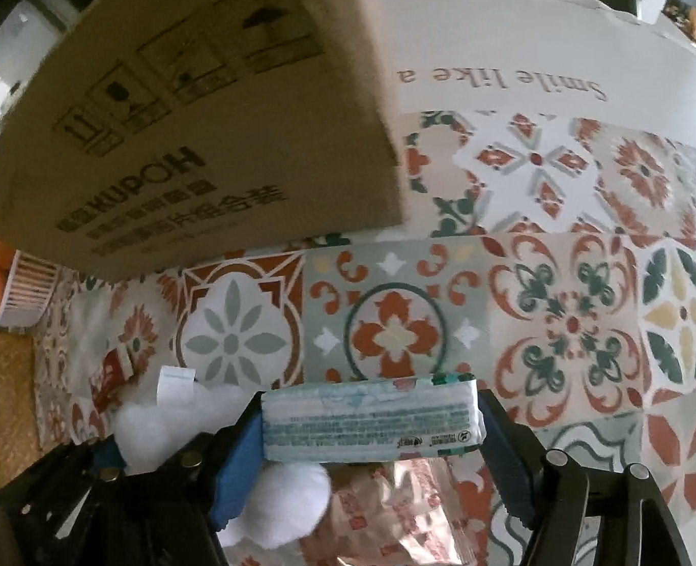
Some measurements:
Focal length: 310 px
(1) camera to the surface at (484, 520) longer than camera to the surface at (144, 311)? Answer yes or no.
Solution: No.
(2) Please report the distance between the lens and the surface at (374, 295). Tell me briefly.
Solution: It's 155 mm away.
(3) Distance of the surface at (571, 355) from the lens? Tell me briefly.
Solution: 122 mm.
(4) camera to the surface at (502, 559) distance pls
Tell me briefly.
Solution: 100 mm from the camera.
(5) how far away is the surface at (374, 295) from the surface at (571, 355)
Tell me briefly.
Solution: approx 105 mm
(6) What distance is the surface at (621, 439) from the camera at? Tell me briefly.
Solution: It's about 101 mm away.
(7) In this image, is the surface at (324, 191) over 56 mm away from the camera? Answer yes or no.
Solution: Yes.
